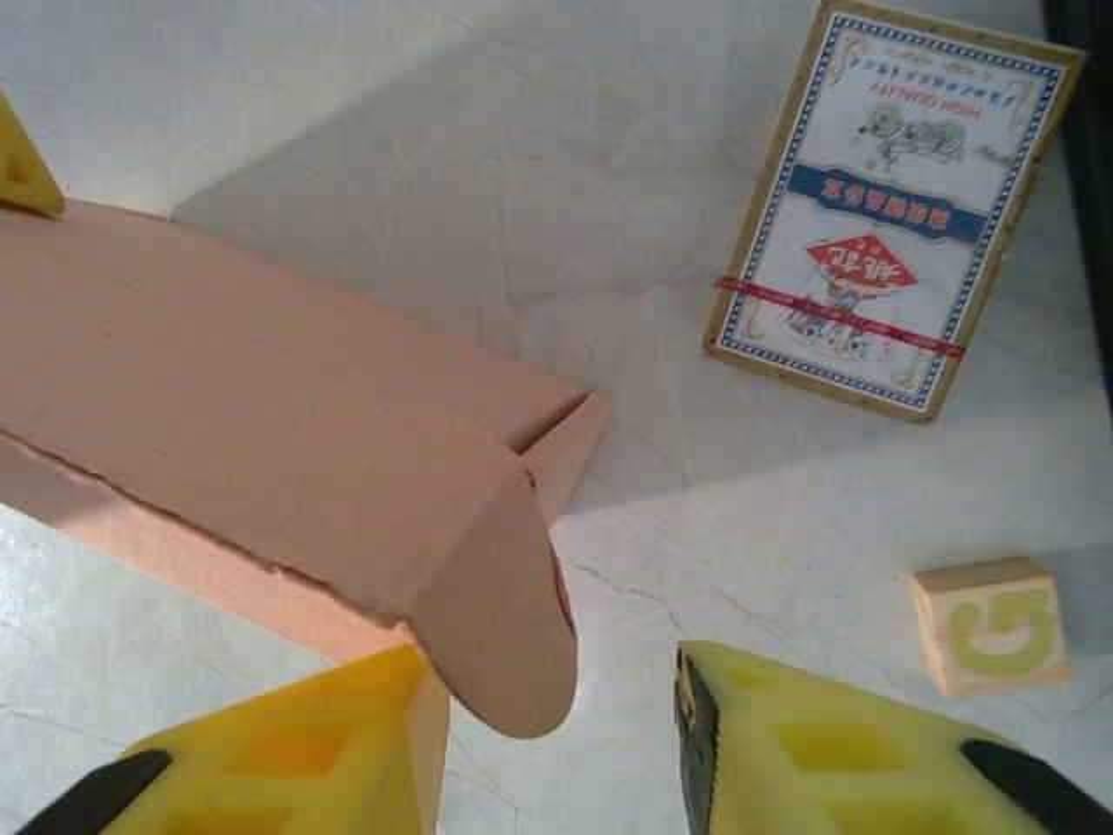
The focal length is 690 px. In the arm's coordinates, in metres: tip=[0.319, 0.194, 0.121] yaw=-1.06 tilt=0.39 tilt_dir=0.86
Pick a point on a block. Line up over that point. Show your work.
Block: pixel (992, 627)
Spot straight below the gripper: (609, 503)
Error right in the picture ~ 0.097 m
Error up in the picture ~ -0.027 m
Picture right, in the arm's axes = (cos(yaw), sin(yaw)) = (cos(-1.06), sin(-1.06)) = (0.489, -0.872)
Picture up, in the arm's axes = (-sin(yaw), cos(yaw)) = (0.872, 0.489)
Move = error right * picture right + error up * picture up = 0.097 * (0.489, -0.872) + (-0.027) * (0.872, 0.489) = (0.024, -0.098) m
Target = tip + move = (0.319, 0.194) + (0.024, -0.098) = (0.343, 0.096) m
Length of the move = sqrt(0.024**2 + (-0.098)**2) = 0.101 m
Lined up before the move (within 0.02 m)? 0.101 >= 0.02, so no
